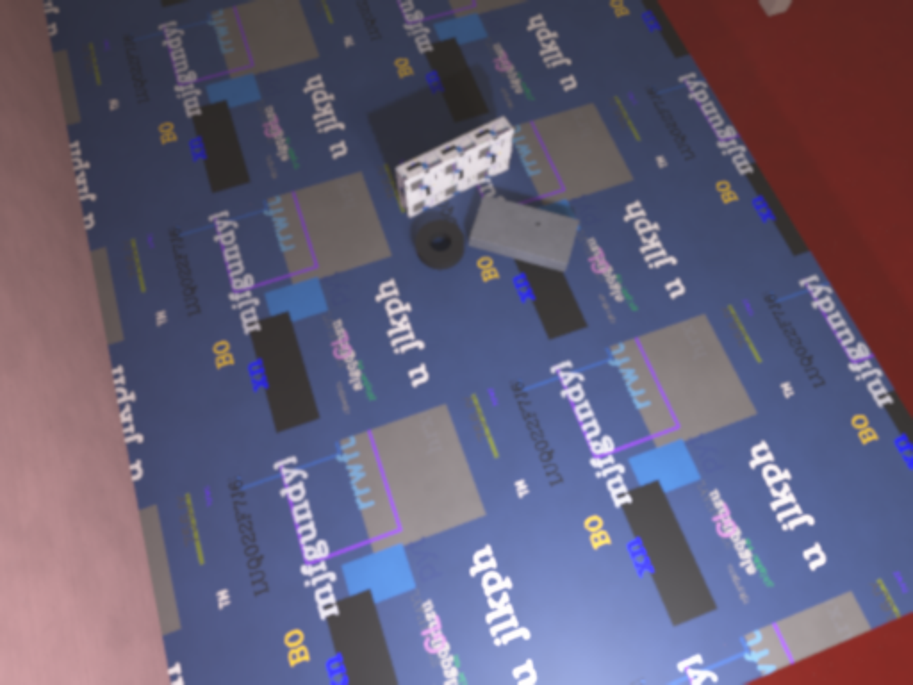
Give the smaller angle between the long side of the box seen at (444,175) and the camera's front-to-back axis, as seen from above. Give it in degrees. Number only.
59
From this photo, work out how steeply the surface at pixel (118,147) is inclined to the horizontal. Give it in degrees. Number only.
0
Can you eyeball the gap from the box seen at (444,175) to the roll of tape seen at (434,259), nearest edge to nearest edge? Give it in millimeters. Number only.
31
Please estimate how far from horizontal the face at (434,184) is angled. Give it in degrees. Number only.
90
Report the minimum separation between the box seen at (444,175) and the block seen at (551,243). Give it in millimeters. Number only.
34
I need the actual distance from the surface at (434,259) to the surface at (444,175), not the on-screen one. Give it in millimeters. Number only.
118
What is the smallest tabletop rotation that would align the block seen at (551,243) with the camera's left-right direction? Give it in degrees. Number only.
17
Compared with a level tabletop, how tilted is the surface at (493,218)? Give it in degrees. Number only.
0
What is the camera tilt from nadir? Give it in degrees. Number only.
20
